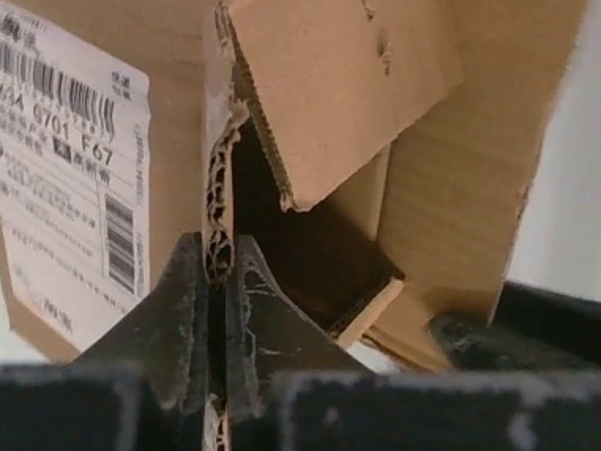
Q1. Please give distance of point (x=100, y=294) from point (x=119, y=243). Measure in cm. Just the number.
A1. 2.3

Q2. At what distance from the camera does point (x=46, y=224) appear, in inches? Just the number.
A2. 7.5

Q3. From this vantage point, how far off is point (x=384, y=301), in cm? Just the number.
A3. 26.1

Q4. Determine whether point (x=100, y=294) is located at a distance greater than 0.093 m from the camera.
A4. yes

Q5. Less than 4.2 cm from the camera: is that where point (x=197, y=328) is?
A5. no

